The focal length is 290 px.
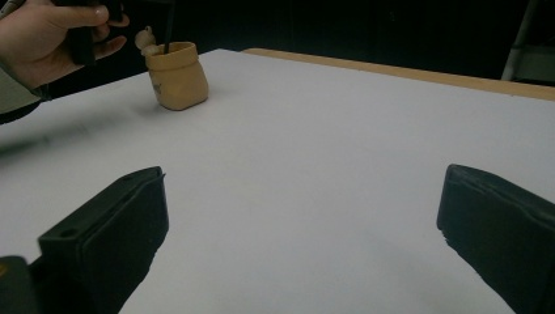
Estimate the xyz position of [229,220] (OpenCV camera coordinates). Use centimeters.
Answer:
(-3.5, 4.7, 21.2)

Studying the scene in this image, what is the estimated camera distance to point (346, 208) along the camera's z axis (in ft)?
0.681

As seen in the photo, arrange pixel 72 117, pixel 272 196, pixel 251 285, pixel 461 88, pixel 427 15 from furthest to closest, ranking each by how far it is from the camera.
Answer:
pixel 427 15, pixel 72 117, pixel 461 88, pixel 272 196, pixel 251 285

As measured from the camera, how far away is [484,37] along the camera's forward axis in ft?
4.681

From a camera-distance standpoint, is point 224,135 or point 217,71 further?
point 217,71

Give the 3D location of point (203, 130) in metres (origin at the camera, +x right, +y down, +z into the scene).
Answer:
(-0.087, -0.032, 0.339)

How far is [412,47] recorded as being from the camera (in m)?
1.552

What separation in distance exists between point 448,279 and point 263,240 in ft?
0.361

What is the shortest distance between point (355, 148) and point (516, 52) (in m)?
1.510

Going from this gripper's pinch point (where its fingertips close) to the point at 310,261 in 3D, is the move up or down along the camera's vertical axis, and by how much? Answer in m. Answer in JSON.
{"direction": "down", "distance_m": 0.058}

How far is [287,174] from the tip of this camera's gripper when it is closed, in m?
0.138

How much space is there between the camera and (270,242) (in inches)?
7.48

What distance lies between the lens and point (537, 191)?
198mm

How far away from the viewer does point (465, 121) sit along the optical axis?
0.948 feet

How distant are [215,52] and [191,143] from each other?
0.410 meters

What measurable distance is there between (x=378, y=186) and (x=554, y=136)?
0.171m

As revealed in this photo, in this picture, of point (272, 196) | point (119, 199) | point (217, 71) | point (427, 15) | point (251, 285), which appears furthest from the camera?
point (427, 15)

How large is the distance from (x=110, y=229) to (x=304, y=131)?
0.858 feet

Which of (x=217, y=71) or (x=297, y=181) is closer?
(x=297, y=181)

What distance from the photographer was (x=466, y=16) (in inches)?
55.44

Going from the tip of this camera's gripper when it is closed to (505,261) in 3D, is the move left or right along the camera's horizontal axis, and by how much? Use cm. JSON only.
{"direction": "right", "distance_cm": 4.6}

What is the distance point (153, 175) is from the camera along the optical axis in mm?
80

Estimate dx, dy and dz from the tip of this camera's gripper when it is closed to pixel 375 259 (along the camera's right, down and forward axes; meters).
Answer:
(0.050, 0.055, 0.058)

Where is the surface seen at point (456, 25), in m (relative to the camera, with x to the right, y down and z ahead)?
(0.918, -0.673, 1.446)

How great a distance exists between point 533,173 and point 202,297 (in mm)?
252

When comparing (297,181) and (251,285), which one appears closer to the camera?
(251,285)

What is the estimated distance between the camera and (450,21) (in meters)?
1.442
